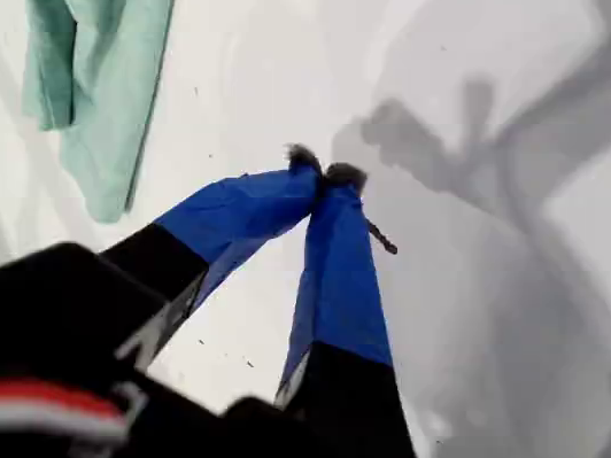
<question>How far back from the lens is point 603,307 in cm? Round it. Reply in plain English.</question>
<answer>Looks like 14 cm.</answer>
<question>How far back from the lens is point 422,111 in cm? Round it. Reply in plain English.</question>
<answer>Looks like 15 cm.</answer>
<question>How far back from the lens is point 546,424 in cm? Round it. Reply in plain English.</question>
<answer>Looks like 15 cm.</answer>
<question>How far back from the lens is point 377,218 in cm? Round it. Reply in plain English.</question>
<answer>Looks like 17 cm.</answer>
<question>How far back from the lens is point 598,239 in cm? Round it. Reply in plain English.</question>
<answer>Looks like 13 cm.</answer>
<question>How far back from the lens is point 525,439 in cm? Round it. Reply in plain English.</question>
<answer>Looks like 16 cm.</answer>
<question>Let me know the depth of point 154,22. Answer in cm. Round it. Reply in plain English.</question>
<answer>Depth: 22 cm.</answer>
